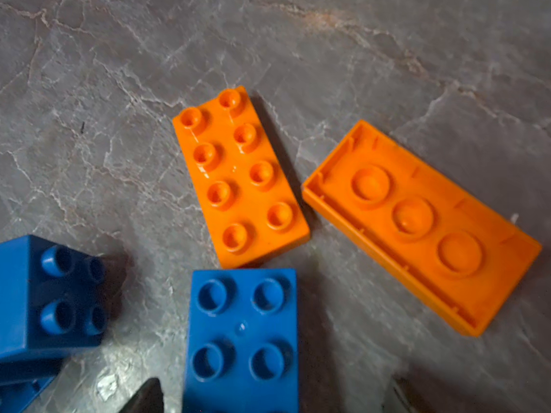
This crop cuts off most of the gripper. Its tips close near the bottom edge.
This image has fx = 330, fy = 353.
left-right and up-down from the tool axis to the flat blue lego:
left by 0.5 centimetres, up by 1.2 centimetres
